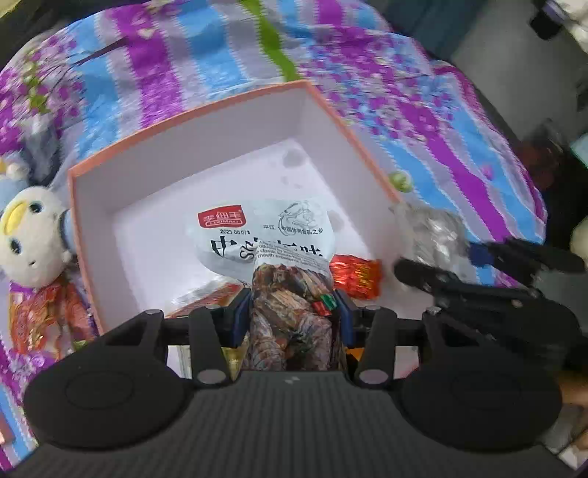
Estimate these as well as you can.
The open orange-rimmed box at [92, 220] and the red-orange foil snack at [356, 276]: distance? Estimated: 32.0 centimeters.
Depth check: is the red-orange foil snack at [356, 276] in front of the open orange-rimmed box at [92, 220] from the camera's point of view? No
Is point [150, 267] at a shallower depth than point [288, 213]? No
